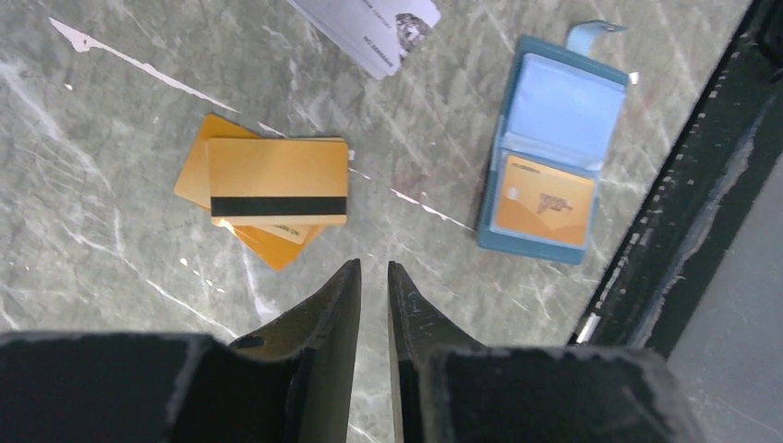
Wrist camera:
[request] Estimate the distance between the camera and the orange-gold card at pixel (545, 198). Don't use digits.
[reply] twelve inches
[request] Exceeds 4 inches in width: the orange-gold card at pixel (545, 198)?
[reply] no
